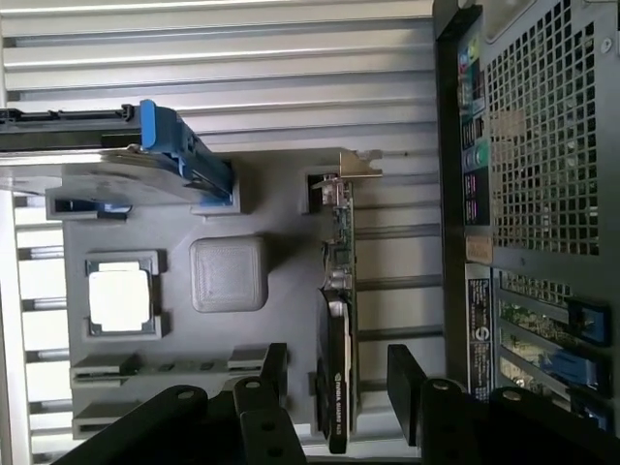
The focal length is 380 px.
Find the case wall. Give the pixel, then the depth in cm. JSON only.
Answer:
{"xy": [456, 194], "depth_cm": 27.4}

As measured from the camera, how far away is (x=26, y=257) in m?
0.290

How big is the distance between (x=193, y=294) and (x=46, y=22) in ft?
0.907

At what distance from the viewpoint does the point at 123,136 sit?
134 millimetres

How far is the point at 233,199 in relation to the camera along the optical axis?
246 millimetres

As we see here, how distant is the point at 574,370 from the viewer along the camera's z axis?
0.525ft

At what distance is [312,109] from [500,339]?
8.54 inches

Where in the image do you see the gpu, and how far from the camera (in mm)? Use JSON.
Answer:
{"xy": [340, 310], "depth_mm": 213}

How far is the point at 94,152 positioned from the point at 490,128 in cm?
21.4

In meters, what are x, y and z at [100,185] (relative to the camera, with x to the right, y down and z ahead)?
(-0.105, -0.026, 0.190)

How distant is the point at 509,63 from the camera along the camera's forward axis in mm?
206

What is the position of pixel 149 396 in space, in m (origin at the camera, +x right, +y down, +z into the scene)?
(-0.116, 0.117, 0.276)

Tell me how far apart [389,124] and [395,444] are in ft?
0.811

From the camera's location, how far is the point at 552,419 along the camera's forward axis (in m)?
0.085

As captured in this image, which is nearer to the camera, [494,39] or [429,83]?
[494,39]

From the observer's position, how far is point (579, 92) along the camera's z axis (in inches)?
6.08

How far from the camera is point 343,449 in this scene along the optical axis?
0.713 feet

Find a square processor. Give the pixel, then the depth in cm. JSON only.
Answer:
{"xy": [118, 295], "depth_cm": 26.8}

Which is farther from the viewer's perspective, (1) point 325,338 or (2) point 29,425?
(2) point 29,425
